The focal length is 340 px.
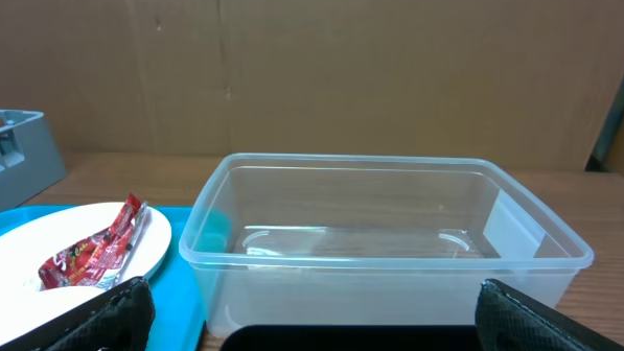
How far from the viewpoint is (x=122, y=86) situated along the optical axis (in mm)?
584

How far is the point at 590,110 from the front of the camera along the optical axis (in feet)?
1.91

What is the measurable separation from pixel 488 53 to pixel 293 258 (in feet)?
1.63

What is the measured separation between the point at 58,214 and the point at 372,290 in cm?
38.6

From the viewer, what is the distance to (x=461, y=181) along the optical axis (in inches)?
16.00

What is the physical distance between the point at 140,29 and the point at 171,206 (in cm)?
29.7

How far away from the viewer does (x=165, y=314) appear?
310 millimetres

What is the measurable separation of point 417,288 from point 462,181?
0.640ft

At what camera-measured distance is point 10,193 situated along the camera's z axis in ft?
1.49

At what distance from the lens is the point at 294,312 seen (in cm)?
28.1

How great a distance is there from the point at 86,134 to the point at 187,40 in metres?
0.27

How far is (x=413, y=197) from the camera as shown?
0.42 meters

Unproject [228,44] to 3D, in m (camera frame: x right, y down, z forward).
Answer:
(-0.136, -0.214, 0.549)

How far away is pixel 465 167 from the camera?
0.40 metres

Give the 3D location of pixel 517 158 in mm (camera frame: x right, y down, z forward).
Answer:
(385, -32, 628)

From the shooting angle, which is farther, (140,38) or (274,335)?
(140,38)

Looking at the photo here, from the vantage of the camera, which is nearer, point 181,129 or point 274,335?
point 274,335

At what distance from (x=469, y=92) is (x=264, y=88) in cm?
35.1

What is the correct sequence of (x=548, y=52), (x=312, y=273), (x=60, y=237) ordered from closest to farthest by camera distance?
(x=312, y=273)
(x=60, y=237)
(x=548, y=52)

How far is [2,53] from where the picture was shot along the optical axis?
1.850 feet

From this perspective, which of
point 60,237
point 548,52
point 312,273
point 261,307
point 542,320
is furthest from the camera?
point 548,52

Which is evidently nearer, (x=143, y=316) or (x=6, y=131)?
(x=143, y=316)

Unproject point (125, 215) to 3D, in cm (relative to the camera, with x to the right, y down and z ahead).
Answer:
(-21.3, 4.6, 38.8)
